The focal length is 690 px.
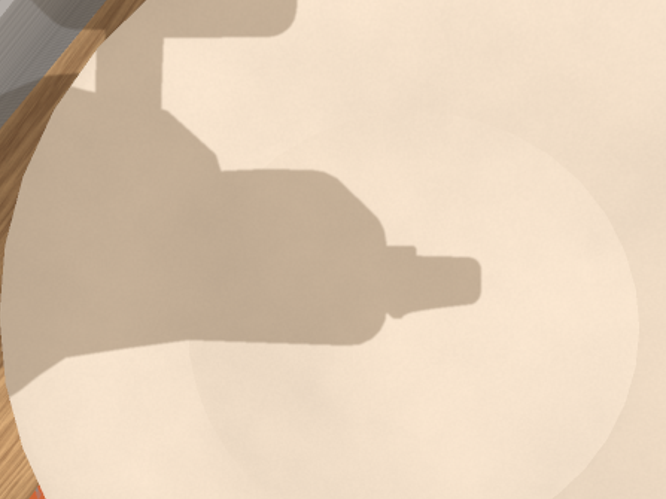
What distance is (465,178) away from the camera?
0.596ft

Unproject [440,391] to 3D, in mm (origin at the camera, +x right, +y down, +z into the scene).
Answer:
(29, 39, 190)

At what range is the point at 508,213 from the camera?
0.182 m

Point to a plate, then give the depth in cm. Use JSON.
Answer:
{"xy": [434, 294], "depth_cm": 18.6}

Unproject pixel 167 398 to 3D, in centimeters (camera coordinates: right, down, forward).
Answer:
(-4.7, 4.2, 19.1)

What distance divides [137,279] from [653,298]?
0.445 ft

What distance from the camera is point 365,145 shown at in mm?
182

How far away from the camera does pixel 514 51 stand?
6.71 inches

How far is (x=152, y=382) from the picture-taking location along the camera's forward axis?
19.0 cm

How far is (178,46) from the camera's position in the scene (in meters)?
0.168

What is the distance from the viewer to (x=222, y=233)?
0.614ft

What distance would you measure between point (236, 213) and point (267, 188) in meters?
0.011

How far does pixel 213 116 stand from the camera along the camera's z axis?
0.177m
